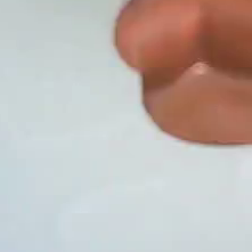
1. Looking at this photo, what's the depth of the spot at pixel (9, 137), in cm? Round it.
33
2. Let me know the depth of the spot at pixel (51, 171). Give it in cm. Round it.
33
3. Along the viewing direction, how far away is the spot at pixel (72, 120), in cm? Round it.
34
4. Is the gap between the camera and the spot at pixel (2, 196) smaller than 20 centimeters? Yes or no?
no
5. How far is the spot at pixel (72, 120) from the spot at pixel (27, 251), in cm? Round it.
9
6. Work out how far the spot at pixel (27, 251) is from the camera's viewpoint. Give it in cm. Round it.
31
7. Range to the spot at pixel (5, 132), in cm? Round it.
33
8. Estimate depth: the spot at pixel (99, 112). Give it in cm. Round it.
35
